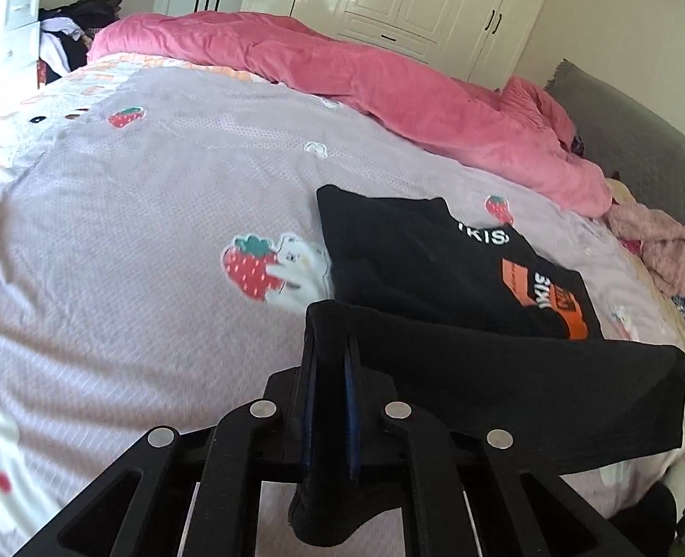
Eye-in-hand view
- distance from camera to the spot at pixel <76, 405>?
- 5.2 in
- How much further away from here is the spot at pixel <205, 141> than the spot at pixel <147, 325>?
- 6.3 in
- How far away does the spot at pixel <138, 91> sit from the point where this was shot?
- 15.7 in
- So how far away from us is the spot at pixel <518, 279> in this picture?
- 14.3 in
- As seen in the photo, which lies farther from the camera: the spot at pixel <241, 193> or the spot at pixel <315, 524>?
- The spot at pixel <241, 193>
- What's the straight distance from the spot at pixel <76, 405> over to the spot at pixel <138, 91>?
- 19.7 in
